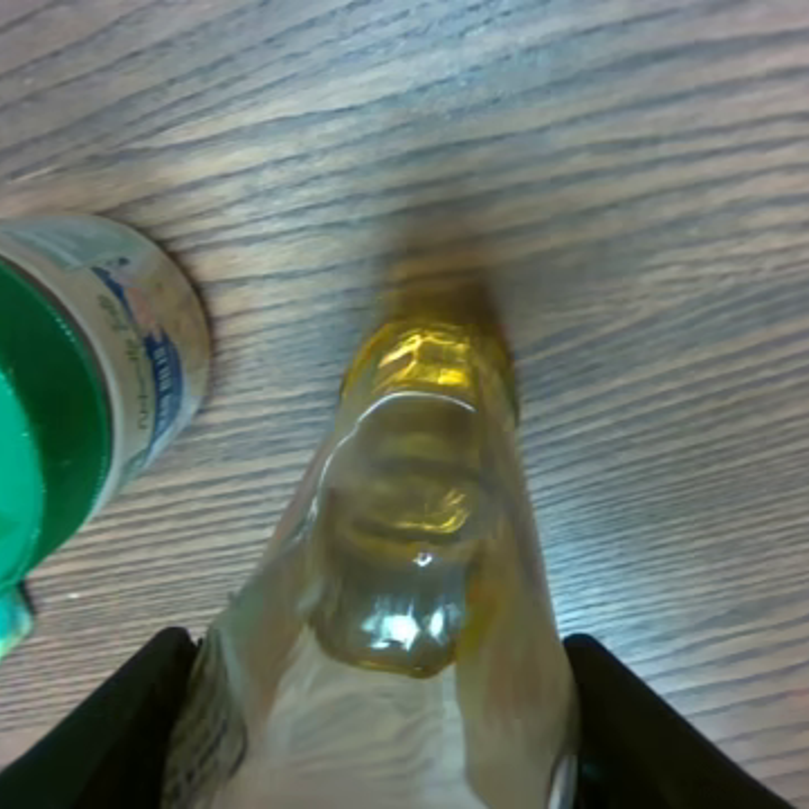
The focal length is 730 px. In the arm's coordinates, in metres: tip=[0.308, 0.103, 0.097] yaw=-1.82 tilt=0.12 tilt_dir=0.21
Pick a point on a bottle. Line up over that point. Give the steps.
Bottle: at (385, 693)
Where the gripper would land: (423, 407)
Error right in the picture ≈ -0.001 m
Error up in the picture ≈ 0.012 m (measured in the arm's xy plane; from this camera angle, the point appears below the landing spot)
Picture right, in the arm's axes = (cos(yaw), sin(yaw)) = (cos(-1.82), sin(-1.82)) = (-0.247, -0.969)
Picture up, in the arm's axes = (-sin(yaw), cos(yaw)) = (0.969, -0.247)
Move = error right × picture right + error up × picture up = -0.001 × (-0.247, -0.969) + 0.012 × (0.969, -0.247) = (0.012, -0.002) m
Target = tip + move = (0.308, 0.103) + (0.012, -0.002) = (0.320, 0.101) m
Distance to move = √(0.012² + (-0.002)²) = 0.012 m
Lined up to begin with (within 0.02 m)? 0.012 < 0.02, so yes
